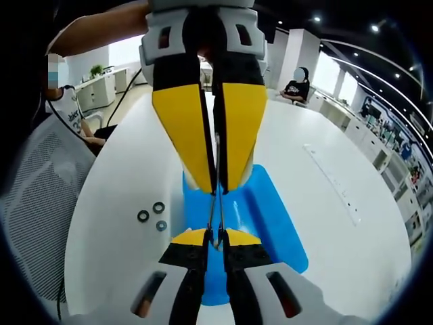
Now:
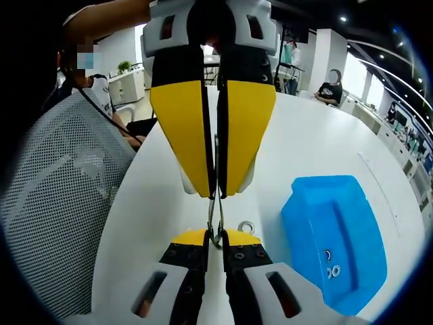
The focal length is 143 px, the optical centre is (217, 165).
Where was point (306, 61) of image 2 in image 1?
[275, 61]
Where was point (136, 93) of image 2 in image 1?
[107, 97]
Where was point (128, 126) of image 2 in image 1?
[96, 134]
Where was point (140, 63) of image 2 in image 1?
[112, 67]
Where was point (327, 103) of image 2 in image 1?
[293, 101]
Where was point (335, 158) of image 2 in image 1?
[267, 151]
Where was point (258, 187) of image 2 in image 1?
[173, 179]
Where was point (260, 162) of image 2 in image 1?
hidden
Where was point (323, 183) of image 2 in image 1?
hidden
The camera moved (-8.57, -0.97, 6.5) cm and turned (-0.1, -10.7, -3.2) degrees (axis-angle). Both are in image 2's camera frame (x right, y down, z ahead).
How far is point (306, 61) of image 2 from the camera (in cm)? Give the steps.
In image 1: (275, 61)
Lens distortion: too large to triangulate
Depth by eye: about 260.8 cm
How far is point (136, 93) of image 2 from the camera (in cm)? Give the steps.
In image 1: (107, 97)
Lens distortion: too large to triangulate
Depth by eye: about 249.2 cm
